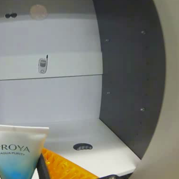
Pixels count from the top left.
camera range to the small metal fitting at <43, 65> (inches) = 21.2
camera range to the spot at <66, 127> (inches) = 22.7
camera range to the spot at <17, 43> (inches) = 19.1
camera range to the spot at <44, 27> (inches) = 20.0
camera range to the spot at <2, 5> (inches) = 16.8
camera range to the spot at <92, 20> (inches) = 22.3
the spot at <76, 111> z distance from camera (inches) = 24.9
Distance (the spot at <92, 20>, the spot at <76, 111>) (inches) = 16.9
